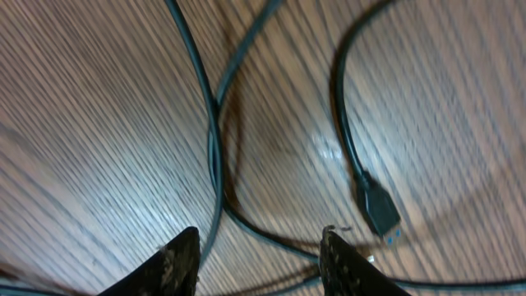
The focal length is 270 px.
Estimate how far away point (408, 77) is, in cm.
12.8
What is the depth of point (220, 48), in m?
0.126
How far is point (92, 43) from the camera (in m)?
0.127
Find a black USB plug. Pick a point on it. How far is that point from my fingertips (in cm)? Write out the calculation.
Where the fingertips would meet: at (261, 243), depth ≈ 9.5 cm
Black USB plug: at (376, 206), depth ≈ 14.1 cm
Forward = object depth - fingertip depth = 14.1 - 9.5 = 4.6 cm
Right of the fingertips ≈ 6.1 cm
Down from the fingertips ≈ -0.3 cm
Distance = √(forward² + right² + down²) = √(4.6² + 6.1² + (-0.3)²) = 7.6 cm
